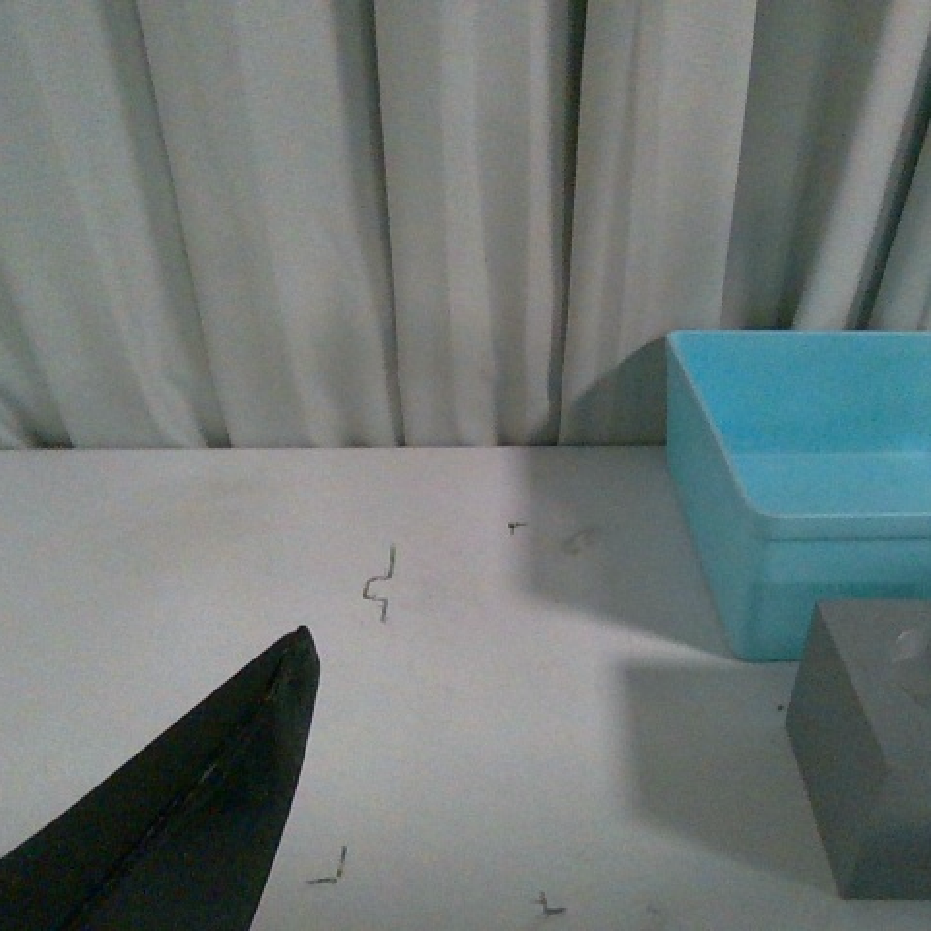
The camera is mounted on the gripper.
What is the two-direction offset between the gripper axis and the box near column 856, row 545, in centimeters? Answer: 14.1 cm to the right, 14.6 cm down
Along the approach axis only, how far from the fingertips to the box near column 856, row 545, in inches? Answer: 9.0 in
